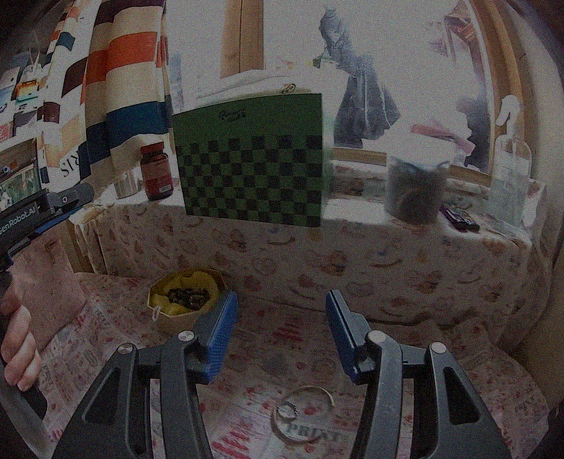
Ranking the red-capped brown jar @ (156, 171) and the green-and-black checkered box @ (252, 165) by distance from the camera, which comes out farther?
the red-capped brown jar
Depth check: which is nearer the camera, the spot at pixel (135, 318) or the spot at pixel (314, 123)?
the spot at pixel (314, 123)
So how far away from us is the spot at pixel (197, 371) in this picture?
60 millimetres
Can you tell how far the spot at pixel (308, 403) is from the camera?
174 millimetres
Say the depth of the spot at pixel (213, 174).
224 millimetres
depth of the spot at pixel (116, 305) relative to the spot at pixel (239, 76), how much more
91 millimetres
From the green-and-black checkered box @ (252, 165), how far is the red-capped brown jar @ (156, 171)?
222 millimetres
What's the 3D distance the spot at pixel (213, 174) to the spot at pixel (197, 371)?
206 millimetres
